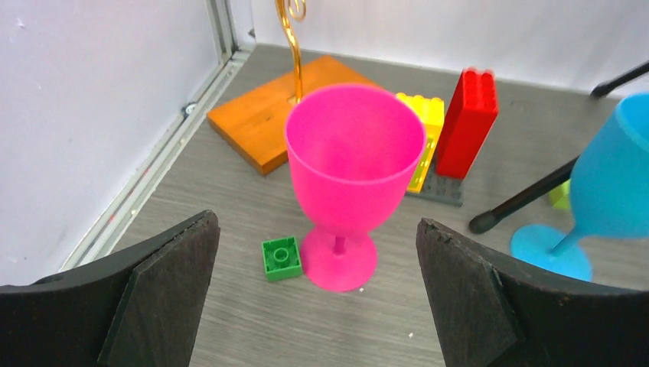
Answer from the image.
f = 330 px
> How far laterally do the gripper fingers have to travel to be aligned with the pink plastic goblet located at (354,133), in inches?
Right 1 inch
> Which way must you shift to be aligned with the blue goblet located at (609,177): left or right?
Right
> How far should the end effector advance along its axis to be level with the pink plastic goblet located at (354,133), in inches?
4 inches
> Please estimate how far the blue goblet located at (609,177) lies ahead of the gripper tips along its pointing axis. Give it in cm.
6 centimetres
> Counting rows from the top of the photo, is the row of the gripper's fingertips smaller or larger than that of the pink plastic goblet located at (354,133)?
Larger
